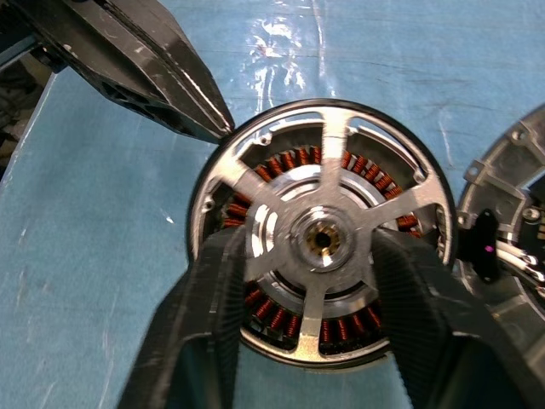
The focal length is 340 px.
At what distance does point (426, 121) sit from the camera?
0.620 ft

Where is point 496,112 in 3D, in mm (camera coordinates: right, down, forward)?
(133, -54, 193)

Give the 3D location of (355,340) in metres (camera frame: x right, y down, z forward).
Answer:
(0.027, 0.042, 0.104)

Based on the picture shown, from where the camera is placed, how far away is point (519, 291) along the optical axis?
100mm

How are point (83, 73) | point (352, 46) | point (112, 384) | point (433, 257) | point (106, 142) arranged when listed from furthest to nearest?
point (352, 46) > point (106, 142) > point (112, 384) > point (83, 73) > point (433, 257)

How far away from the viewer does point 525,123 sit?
10.2cm

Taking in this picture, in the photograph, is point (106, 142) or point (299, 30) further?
point (299, 30)

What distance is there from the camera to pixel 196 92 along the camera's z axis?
0.329ft

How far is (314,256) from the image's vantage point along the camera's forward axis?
0.099 m

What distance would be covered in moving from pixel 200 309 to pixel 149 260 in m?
0.100

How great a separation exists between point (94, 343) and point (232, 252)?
9.9cm

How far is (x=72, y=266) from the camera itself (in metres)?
0.153

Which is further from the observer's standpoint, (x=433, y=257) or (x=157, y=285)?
(x=157, y=285)

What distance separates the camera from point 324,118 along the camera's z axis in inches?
3.83

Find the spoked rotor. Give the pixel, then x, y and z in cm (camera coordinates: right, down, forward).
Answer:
[323,235], at (1.6, 0.9, 10.0)

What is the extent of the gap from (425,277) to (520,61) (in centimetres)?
21.5

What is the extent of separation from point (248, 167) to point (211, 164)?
1.2cm

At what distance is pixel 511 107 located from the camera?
0.638ft
